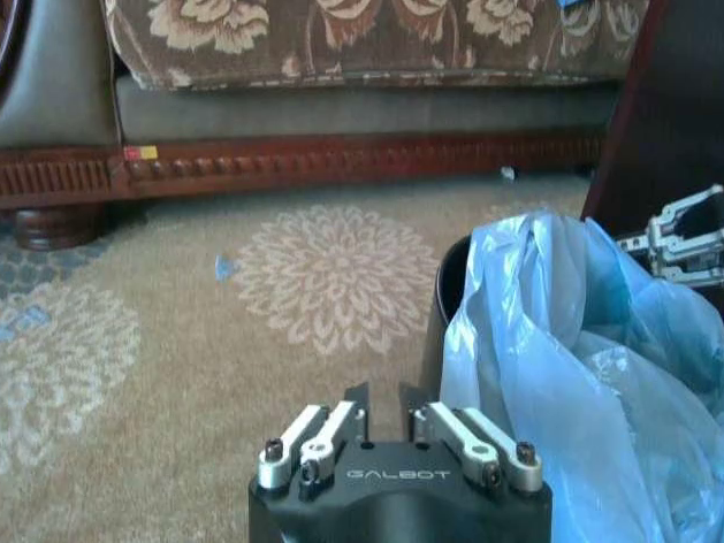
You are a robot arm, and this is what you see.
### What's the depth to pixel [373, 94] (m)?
Somewhere near 0.867 m.

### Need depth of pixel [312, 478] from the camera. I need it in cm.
It's 12.3 cm away.

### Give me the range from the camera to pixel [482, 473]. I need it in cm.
Depth: 11.8 cm.

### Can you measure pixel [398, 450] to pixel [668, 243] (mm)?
Somewhere around 335 mm.

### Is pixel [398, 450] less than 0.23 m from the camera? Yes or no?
Yes.

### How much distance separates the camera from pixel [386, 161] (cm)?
That's 93.5 cm.

